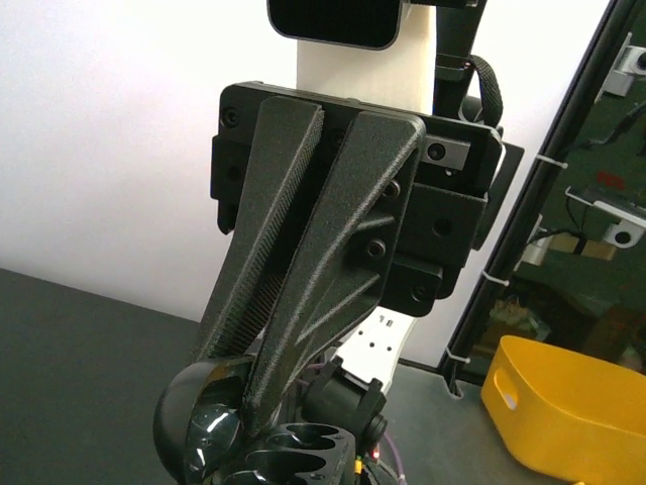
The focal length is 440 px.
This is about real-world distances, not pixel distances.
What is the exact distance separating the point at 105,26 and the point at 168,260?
36.8 centimetres

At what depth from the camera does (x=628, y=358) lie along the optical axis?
9.625 feet

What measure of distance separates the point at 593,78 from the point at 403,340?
0.49 meters

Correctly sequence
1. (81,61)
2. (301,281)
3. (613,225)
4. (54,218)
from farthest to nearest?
(613,225) > (54,218) > (81,61) > (301,281)

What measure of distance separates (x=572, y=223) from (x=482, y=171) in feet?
2.24

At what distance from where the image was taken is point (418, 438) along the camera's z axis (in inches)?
25.26

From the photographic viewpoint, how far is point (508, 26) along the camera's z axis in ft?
2.12

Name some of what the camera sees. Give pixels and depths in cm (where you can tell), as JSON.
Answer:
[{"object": "case", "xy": [303, 449]}, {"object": "yellow bin", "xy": [584, 405], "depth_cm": 80.6}]

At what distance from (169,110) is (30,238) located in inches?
13.24

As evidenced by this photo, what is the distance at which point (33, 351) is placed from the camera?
1.809 feet

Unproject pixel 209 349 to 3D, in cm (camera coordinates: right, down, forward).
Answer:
(-2.9, 2.7, 10.9)

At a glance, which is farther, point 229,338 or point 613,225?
point 613,225

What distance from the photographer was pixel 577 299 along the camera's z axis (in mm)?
2803

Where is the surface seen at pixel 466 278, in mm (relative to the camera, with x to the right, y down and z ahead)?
(246, 62, 776)

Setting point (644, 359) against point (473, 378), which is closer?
point (473, 378)

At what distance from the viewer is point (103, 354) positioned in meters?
0.59

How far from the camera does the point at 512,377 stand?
27.09 inches

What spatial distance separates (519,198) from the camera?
725 mm
